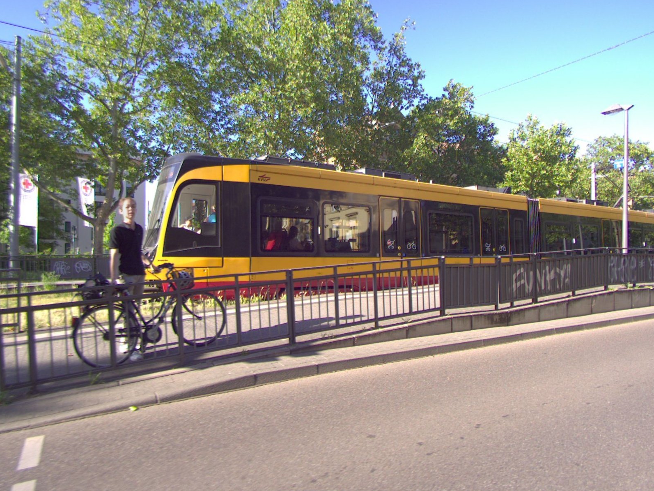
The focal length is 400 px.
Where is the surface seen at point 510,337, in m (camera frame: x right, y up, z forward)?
(3.03, -1.45, 6.80)

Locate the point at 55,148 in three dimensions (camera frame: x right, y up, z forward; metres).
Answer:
(-16.29, 5.59, 23.62)

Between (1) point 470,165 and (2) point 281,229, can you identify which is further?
(1) point 470,165

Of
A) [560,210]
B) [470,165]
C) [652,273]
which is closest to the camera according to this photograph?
[652,273]

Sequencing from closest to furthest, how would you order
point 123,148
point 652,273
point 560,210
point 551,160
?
point 652,273, point 560,210, point 123,148, point 551,160

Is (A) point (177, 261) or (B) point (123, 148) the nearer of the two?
(A) point (177, 261)

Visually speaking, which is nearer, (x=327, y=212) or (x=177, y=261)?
(x=177, y=261)

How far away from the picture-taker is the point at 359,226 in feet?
34.7

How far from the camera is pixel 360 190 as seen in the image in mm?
10627

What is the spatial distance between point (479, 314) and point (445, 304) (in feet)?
2.44

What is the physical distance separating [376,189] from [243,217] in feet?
12.8

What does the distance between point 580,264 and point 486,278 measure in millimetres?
3225

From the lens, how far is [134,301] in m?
4.31

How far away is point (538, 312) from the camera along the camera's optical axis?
8.16m

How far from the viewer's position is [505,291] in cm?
786

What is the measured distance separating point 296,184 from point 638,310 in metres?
8.23

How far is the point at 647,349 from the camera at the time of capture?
630cm

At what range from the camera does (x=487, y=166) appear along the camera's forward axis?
41024 mm

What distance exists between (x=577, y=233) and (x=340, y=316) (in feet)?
49.3

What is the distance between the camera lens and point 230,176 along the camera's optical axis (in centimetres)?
871

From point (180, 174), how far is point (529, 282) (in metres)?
7.41

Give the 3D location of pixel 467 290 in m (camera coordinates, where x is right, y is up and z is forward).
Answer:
(2.46, -0.76, 7.20)

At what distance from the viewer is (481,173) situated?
37.8 m
